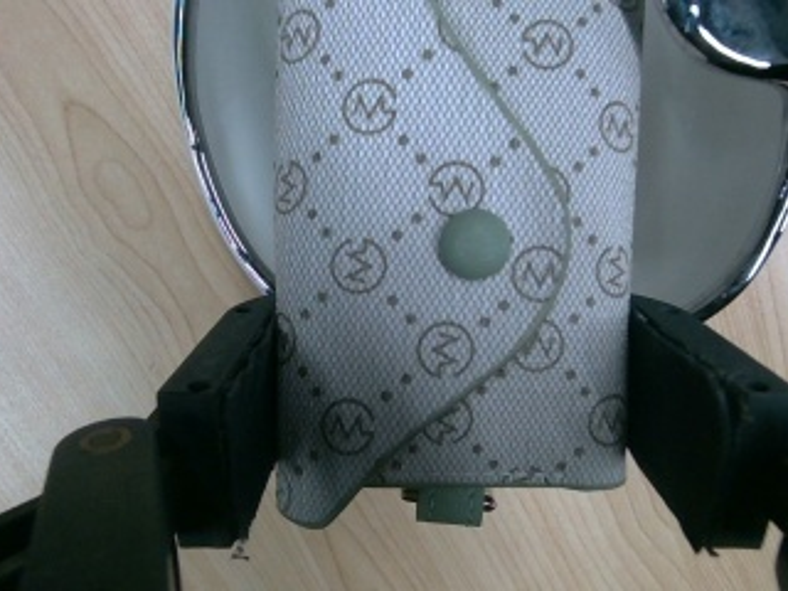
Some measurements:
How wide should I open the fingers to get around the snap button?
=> 0.010 m
